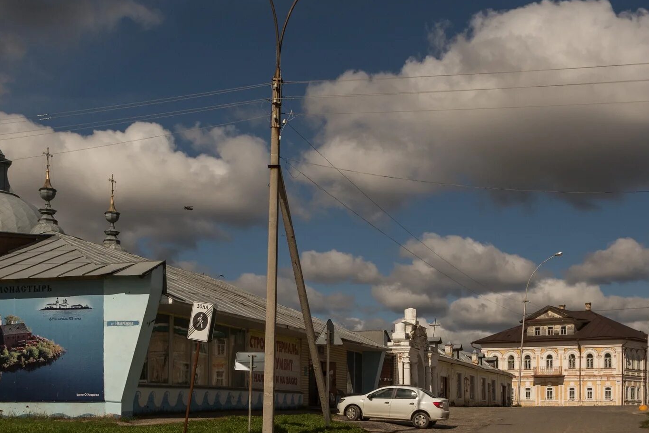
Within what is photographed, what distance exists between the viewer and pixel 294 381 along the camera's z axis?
37.3 metres

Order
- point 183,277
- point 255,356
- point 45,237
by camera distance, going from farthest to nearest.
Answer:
point 183,277 → point 45,237 → point 255,356

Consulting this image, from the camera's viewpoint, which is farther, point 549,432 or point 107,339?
point 549,432

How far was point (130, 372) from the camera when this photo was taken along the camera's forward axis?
22.9 m

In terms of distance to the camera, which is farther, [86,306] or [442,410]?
[442,410]

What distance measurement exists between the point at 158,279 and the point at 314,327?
50.5 ft

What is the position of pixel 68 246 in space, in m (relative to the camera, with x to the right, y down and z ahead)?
(-6.88, 0.79, 26.84)

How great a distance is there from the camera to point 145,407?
24598 millimetres

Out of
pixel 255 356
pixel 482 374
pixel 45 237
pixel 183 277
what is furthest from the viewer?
pixel 482 374

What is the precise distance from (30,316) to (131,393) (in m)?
3.14

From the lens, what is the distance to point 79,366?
2331cm

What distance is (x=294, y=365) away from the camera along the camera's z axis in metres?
37.2

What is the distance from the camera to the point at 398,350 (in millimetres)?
52454

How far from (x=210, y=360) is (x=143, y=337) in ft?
21.3

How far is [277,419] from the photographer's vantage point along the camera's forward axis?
931 inches

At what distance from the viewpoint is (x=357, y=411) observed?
32.1m

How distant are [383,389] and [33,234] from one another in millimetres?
12563

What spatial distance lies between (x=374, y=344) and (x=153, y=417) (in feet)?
78.4

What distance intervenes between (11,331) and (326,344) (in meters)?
8.73

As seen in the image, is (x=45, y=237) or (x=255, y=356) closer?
(x=255, y=356)

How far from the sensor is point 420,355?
183 feet

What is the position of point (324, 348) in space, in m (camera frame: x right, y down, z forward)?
(0.00, 5.11, 38.72)

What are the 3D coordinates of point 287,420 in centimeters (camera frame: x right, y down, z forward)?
(-88, 489, 2397)
